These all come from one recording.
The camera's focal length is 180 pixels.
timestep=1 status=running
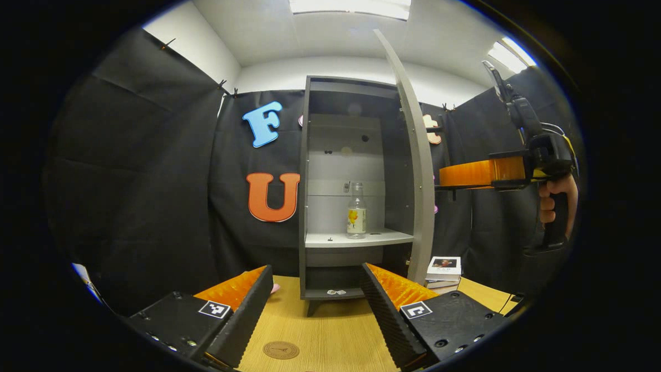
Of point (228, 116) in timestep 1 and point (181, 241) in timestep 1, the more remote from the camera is point (228, 116) in timestep 1.
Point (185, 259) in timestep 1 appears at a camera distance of 25 in.
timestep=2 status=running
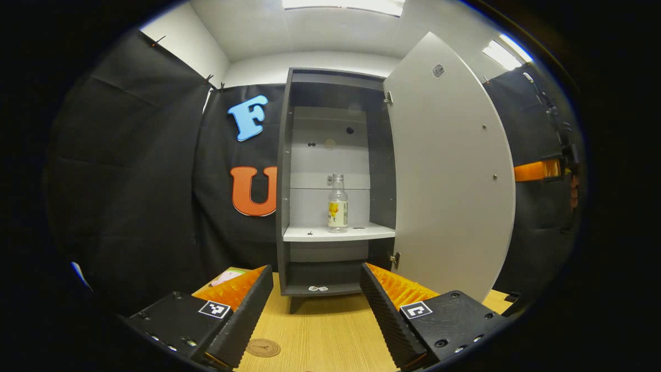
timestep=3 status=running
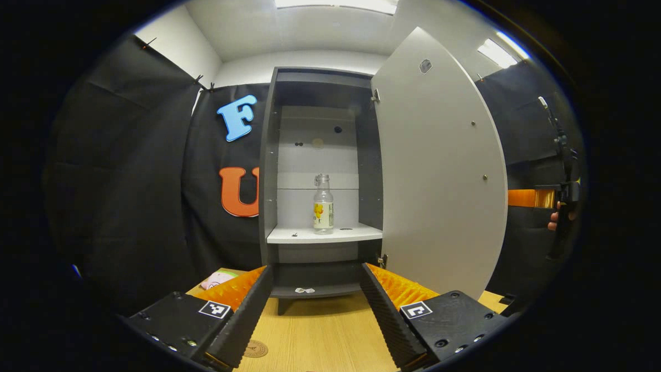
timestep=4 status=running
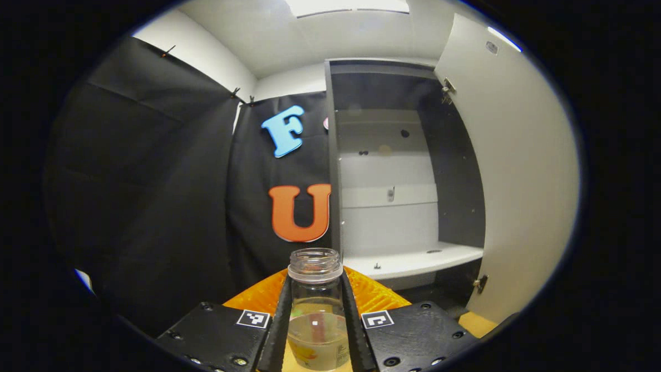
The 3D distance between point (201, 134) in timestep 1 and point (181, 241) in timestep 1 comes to 28 in.
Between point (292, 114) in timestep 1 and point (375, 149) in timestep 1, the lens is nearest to point (375, 149) in timestep 1.
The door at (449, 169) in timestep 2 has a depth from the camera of 9 in.
